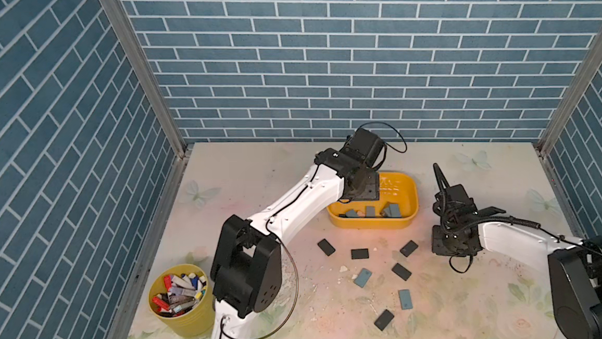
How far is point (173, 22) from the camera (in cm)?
94.6
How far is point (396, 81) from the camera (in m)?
1.075
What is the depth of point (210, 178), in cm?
115.4
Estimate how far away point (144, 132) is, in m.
1.066
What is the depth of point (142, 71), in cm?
102.5
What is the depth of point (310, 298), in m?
0.913
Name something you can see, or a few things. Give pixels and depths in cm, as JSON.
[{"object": "black eraser", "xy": [381, 322], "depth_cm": 87.4}, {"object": "teal eraser", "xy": [406, 303], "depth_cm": 90.1}, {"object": "black eraser", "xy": [411, 246], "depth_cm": 100.0}]
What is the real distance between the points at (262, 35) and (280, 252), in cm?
65.3
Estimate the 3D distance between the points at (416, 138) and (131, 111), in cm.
83.4
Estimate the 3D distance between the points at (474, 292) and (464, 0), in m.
0.697
